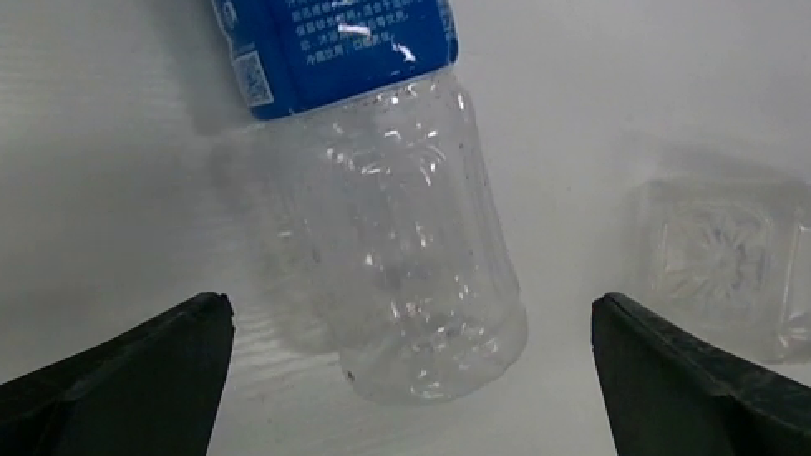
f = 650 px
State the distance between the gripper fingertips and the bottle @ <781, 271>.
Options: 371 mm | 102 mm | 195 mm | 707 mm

195 mm

